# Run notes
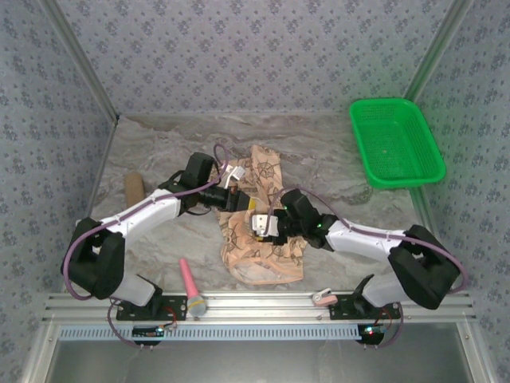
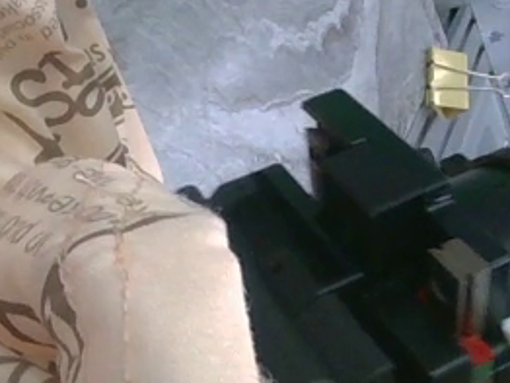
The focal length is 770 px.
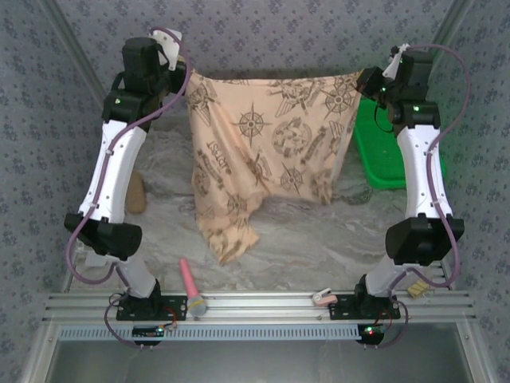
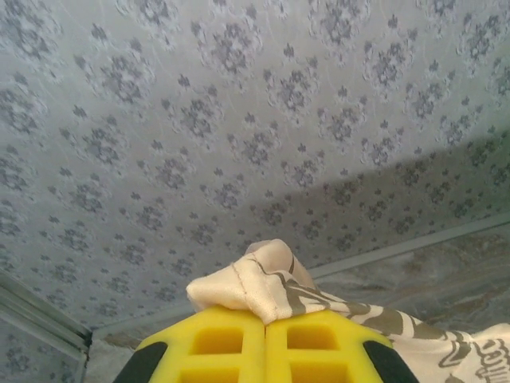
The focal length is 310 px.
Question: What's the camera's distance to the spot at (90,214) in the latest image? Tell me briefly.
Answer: Approximately 42.3 centimeters.

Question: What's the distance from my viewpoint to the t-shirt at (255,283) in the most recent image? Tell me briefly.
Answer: Maybe 7.7 centimeters.

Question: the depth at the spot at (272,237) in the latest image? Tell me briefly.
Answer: 53.0 centimeters or so.

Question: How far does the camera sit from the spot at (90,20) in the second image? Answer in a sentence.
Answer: It's 28.0 centimeters away.

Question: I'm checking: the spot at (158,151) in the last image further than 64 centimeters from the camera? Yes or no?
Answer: no

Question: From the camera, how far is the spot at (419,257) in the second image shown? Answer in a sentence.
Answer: That's 14.3 centimeters.

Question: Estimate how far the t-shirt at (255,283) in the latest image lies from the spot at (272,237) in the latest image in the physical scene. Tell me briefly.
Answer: Straight line: 45.6 centimeters.

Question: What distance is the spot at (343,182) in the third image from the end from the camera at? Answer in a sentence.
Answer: The camera is 14.3 centimeters from the spot at (343,182) in the third image from the end.

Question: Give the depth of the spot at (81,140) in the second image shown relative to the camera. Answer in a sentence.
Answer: I'd say 24.9 centimeters.

